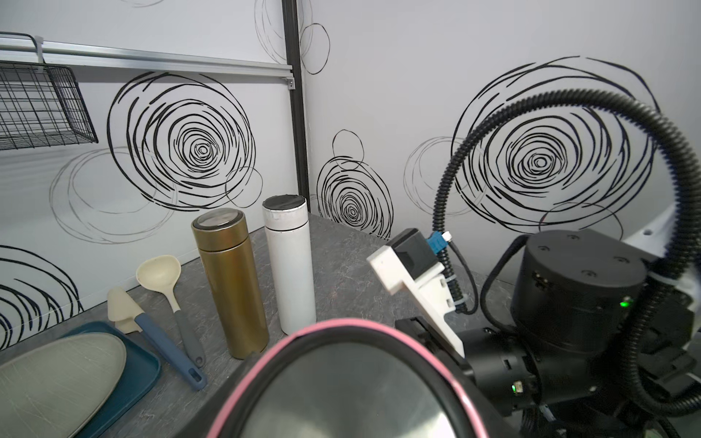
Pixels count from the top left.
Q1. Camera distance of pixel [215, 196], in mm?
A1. 676 mm.

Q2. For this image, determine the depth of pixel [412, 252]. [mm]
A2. 185 mm.

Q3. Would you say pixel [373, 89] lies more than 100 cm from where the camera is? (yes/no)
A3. No.

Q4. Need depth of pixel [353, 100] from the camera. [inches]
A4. 27.0 in.

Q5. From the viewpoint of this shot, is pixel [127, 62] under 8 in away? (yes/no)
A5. No.

